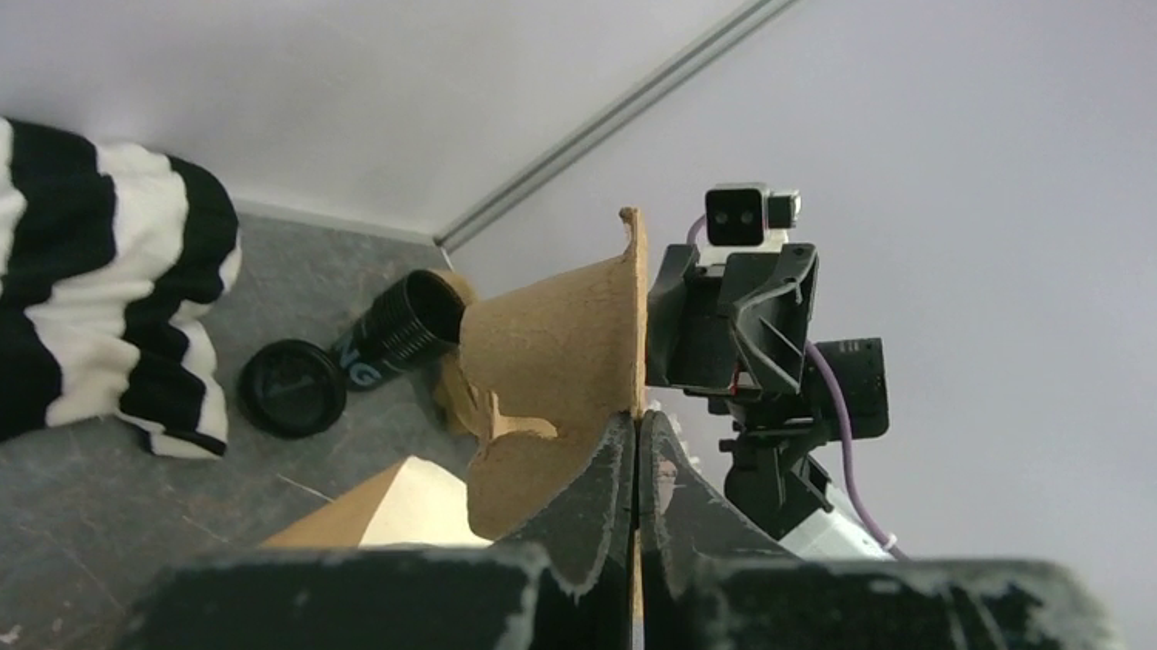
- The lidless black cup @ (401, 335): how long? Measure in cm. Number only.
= 14.0
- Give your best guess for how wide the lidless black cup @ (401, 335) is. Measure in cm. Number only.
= 7.9
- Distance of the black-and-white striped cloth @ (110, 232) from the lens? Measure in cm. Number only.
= 48.8
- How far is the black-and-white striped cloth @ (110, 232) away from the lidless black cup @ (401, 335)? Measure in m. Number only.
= 0.238
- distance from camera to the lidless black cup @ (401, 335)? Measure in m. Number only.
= 0.649
